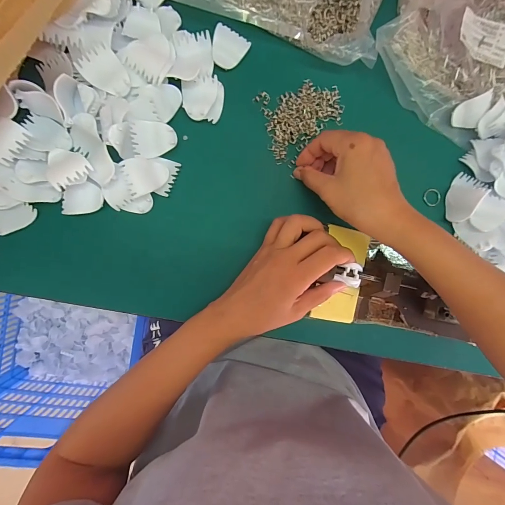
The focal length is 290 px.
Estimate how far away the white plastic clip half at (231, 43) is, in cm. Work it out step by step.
Endpoints: (214, 30), (247, 52)
Real span ~ 4.4 cm
Span in pixels = sqrt((247 - 214)**2 + (52 - 30)**2) = 40 px
Distance from the camera = focal length * real span / span in pixels = 290 * 4.4 / 40 = 31.9 cm
